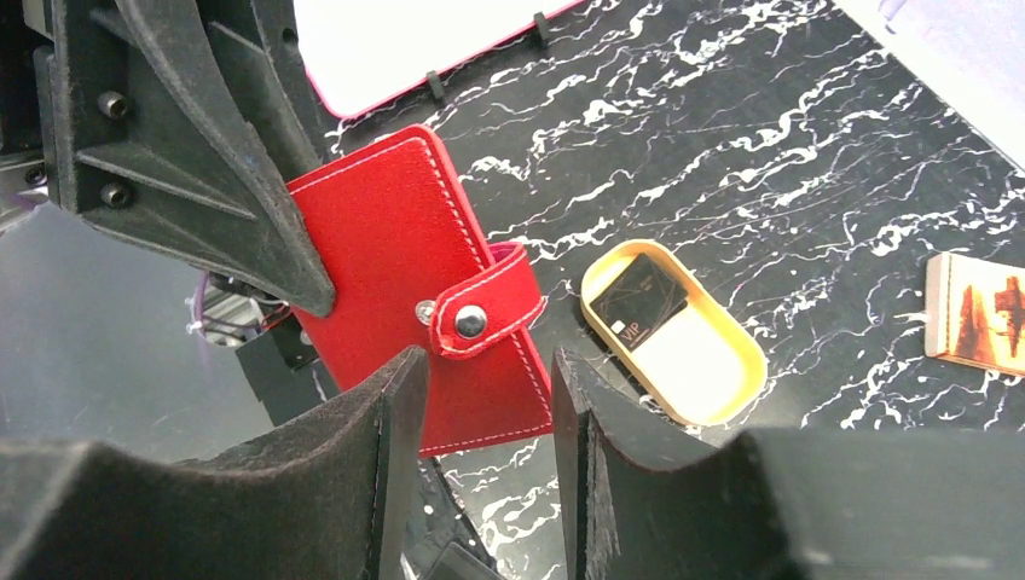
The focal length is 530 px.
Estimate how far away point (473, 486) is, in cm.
49.7
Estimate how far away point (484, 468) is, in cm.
50.2
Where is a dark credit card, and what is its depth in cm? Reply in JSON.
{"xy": [636, 302], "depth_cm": 51.7}
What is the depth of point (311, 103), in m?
0.170
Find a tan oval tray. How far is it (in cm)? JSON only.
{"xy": [713, 376], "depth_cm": 51.2}
